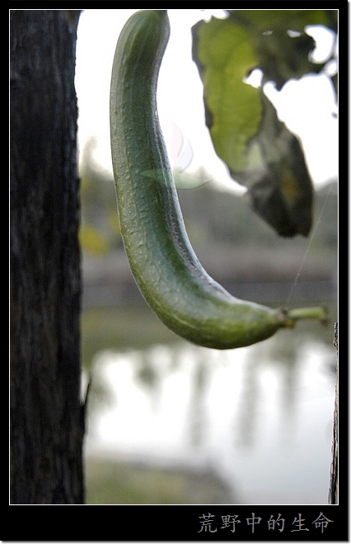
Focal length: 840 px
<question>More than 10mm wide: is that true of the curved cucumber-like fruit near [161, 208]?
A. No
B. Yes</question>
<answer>B. Yes</answer>
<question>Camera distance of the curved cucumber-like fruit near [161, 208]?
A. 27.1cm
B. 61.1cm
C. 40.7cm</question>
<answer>C. 40.7cm</answer>
